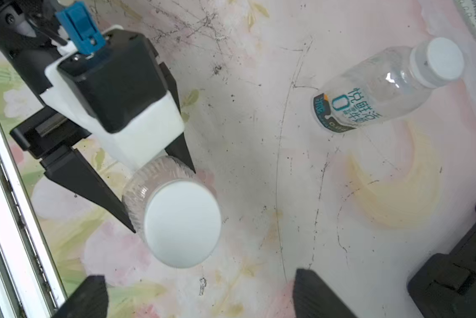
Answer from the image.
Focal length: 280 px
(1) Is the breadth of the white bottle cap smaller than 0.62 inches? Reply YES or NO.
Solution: NO
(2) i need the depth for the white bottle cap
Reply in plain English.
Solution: Relative to the camera, the white bottle cap sits at a depth of 5 inches.
